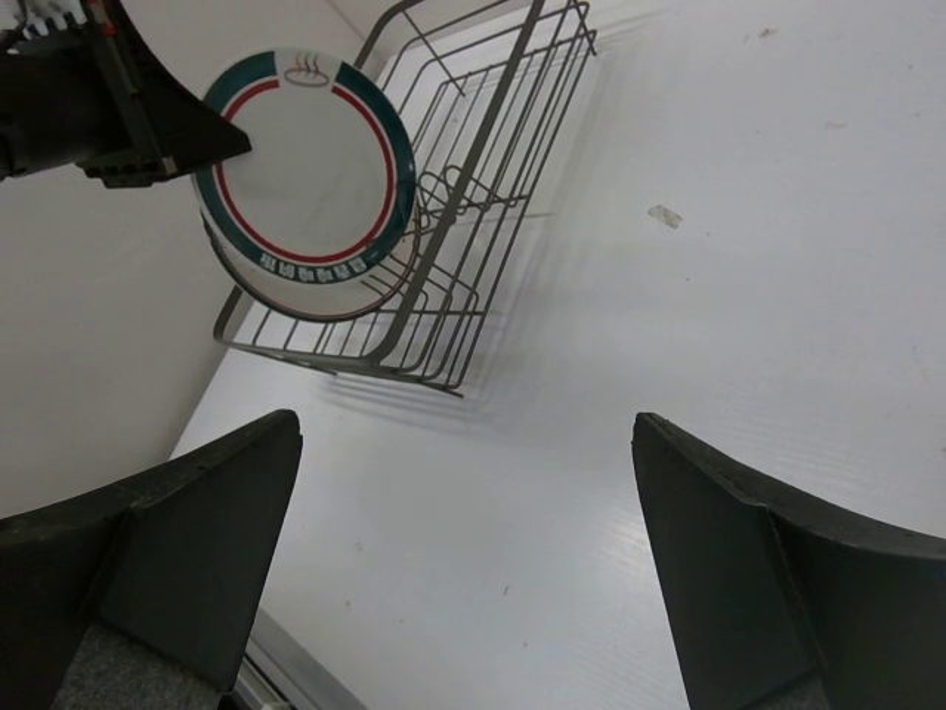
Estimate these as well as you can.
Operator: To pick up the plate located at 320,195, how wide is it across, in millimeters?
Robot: ~140 millimeters
